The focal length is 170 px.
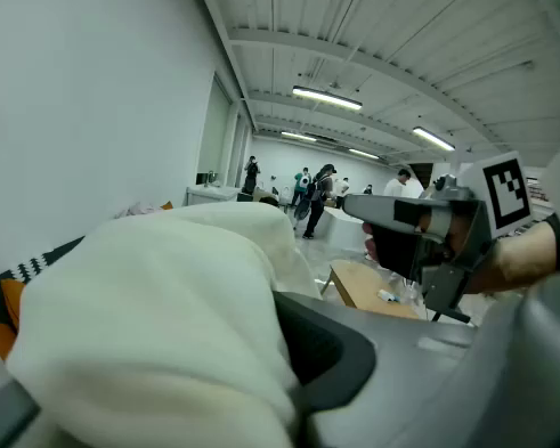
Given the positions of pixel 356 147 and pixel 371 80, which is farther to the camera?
pixel 356 147

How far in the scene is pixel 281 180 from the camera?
16.261 feet

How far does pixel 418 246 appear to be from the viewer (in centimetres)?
16.8

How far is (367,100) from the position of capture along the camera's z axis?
8.802 feet

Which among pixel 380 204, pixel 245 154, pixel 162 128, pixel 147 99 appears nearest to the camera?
pixel 380 204

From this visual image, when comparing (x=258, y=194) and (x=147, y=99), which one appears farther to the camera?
(x=258, y=194)

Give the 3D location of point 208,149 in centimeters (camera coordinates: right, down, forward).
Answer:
(-122.0, -127.6, 262.6)

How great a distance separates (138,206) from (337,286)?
157.9 cm

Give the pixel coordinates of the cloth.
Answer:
[152,318]

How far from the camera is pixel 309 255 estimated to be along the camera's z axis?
2.82 metres

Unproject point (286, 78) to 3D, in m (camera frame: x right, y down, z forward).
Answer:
(0.180, -2.567, 2.453)

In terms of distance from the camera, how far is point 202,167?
2.57 metres

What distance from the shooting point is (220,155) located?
338.4cm

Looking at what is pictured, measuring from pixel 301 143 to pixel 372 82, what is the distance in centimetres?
278.2

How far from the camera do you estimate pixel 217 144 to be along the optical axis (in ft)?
9.85

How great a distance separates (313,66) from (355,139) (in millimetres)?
3187

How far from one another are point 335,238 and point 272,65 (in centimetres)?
339.5

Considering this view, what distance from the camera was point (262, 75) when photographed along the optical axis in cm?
244.3
